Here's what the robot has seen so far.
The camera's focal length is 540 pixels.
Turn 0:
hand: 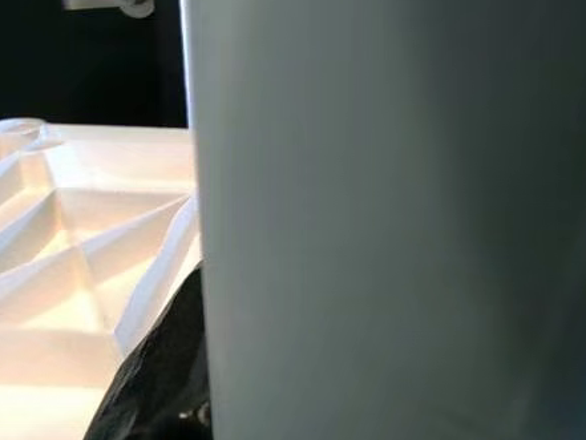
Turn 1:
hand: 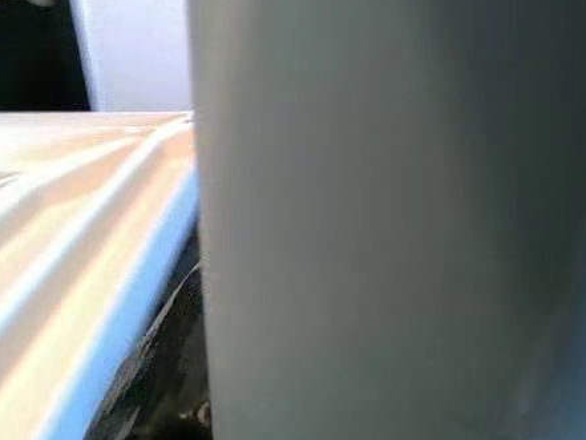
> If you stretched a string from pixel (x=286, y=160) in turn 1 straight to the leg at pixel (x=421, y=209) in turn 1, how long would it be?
1.9 centimeters
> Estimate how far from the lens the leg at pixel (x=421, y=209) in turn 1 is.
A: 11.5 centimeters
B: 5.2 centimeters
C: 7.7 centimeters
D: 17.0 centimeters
B
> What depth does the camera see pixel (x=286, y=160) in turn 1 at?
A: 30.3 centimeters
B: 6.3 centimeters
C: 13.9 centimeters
B
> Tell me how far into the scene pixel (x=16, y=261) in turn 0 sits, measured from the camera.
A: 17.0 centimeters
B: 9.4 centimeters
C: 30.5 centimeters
C
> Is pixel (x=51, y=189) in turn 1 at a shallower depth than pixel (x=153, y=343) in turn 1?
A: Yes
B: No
B
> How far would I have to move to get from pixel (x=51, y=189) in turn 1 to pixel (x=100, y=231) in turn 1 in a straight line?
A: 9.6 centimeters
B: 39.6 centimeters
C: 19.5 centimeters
A
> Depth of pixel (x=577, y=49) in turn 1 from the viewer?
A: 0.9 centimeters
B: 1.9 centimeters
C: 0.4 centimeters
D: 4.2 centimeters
D
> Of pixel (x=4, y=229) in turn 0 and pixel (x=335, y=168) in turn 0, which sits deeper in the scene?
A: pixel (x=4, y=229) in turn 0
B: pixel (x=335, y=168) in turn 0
A
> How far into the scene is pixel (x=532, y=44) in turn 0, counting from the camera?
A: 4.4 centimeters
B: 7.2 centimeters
A
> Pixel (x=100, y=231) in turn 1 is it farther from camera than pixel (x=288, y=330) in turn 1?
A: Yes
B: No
A
